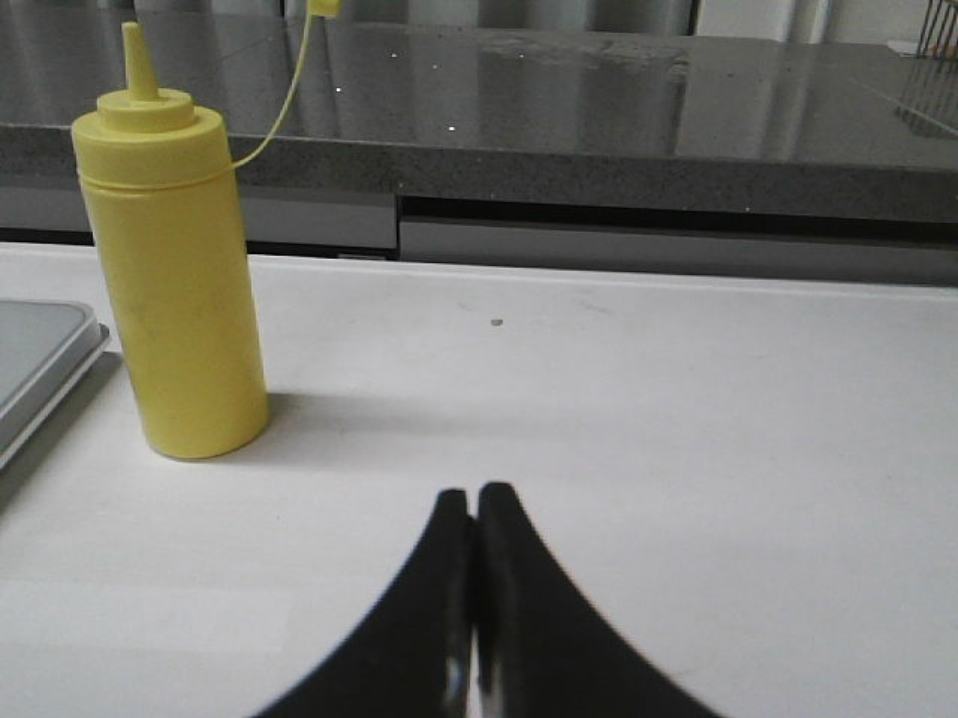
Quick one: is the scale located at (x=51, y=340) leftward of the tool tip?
yes
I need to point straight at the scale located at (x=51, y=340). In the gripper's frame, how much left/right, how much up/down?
23.1 centimeters left, then 6.8 centimeters down
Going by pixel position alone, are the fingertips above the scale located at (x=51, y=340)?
no
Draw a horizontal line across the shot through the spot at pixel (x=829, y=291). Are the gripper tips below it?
yes
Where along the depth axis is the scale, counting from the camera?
approximately 39.8 centimeters
